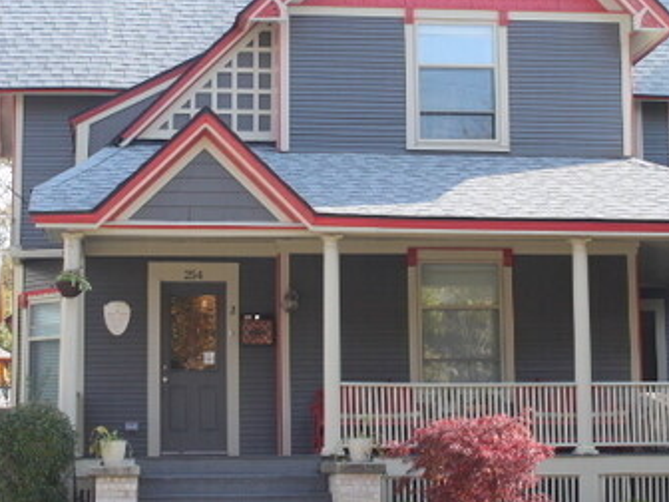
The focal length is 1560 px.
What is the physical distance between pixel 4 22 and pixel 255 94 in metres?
5.02

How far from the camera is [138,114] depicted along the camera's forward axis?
21.7m

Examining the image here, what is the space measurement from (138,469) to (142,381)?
394 cm

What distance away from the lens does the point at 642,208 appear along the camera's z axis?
18.4 meters

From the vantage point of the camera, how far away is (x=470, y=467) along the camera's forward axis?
15.5 m

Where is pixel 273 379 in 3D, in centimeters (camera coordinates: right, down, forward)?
(-78, 166, 2022)

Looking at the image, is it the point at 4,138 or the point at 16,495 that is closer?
the point at 16,495

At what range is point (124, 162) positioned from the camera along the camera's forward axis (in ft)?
62.4

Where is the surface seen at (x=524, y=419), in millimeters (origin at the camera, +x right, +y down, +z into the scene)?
(2096, 1855, 17154)

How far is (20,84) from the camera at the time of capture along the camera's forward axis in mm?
22412

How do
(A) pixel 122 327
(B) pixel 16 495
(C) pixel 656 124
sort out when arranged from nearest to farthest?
(B) pixel 16 495 → (A) pixel 122 327 → (C) pixel 656 124

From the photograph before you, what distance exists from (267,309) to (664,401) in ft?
17.2

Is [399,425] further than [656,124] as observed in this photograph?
No

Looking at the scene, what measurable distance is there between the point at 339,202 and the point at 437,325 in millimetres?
3045

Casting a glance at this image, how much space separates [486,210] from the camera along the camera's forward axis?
1804 centimetres

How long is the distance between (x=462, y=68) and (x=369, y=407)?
5.17 metres

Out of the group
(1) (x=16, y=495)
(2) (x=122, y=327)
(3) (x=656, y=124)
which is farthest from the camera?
(3) (x=656, y=124)

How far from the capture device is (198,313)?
20355 millimetres

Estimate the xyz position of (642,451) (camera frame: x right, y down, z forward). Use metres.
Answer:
(3.78, 2.46, 19.09)

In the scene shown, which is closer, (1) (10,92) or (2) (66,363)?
(2) (66,363)

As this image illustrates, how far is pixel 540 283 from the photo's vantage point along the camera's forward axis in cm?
2043

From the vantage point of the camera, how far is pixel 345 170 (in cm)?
1940

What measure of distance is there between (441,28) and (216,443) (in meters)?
6.16
